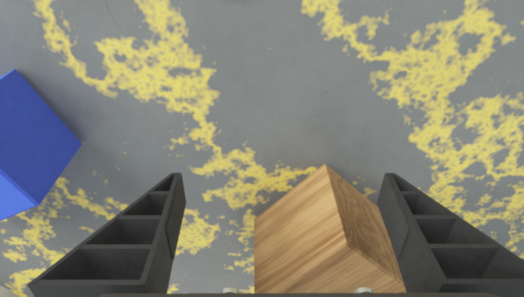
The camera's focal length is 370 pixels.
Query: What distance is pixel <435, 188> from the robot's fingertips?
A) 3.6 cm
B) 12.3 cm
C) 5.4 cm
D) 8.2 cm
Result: D
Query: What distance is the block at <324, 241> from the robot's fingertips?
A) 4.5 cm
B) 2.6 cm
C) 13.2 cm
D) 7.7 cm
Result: B
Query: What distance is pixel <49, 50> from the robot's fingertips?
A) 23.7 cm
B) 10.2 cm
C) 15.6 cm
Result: B
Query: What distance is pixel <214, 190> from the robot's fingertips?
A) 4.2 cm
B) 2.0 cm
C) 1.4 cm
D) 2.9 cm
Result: A
